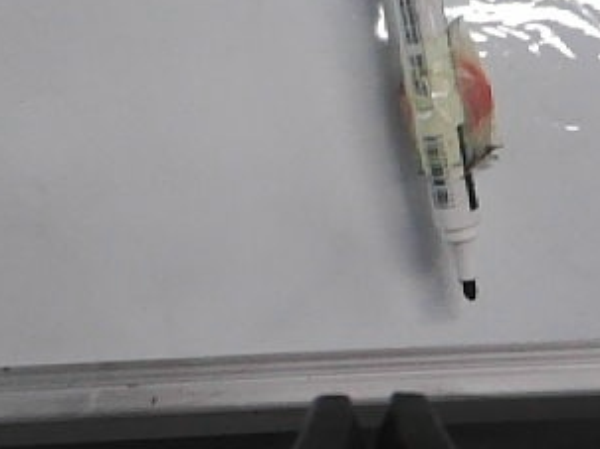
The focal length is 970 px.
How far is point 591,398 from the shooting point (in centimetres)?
33.2

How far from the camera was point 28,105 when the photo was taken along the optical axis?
0.314 metres

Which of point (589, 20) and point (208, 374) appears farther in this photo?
point (208, 374)

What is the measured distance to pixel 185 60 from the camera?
0.311 meters

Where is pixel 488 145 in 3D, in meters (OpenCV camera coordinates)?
(0.060, -0.025, 0.307)

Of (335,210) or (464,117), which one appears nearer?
(464,117)

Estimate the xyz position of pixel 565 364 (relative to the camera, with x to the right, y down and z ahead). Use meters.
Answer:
(0.091, 0.048, 0.332)

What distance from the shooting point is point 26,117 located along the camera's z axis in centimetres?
31.5

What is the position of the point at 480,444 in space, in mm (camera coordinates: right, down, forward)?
(78, 95, 422)

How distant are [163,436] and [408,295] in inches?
3.92

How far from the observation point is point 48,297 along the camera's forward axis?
0.327m

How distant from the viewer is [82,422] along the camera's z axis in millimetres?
335

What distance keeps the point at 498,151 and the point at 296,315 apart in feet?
0.285

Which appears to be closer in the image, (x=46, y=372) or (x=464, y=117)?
(x=464, y=117)

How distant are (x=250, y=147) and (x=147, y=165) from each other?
33 mm

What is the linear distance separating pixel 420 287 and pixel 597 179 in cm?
6.9

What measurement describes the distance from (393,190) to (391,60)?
43mm

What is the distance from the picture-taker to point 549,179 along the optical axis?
0.320 m

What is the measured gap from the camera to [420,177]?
319 mm

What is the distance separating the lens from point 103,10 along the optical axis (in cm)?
30.8
